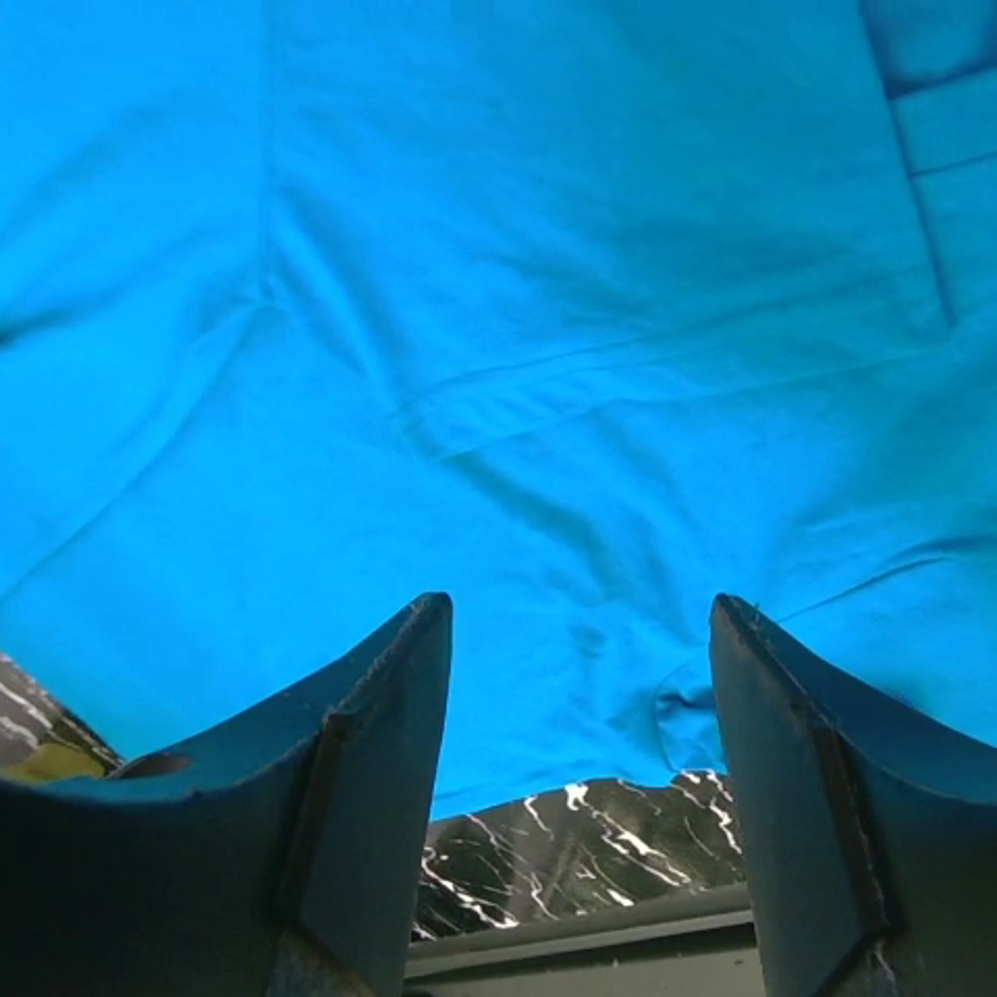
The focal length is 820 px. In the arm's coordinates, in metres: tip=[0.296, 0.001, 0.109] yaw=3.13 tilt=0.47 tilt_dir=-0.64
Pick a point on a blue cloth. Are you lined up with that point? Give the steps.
Blue cloth: at (586, 320)
Where the gripper would land: (710, 398)
Offset right in the image ~ -0.036 m
Offset up in the image ~ 0.016 m
Image right, in the arm's axes = (cos(yaw), sin(yaw)) = (cos(3.13), sin(3.13)) = (-1.000, 0.012)
Image up, in the arm's axes = (-sin(yaw), cos(yaw)) = (-0.012, -1.000)
Move = offset right * image right + offset up * image up = -0.036 * (-1.000, 0.012) + 0.016 * (-0.012, -1.000) = (0.036, -0.016) m
Target = tip + move = (0.296, 0.001) + (0.036, -0.016) = (0.332, -0.015) m
Distance to move = sqrt(0.036**2 + (-0.016)**2) = 0.039 m
Lined up (within 0.02 m)? 0.039 >= 0.02, so no
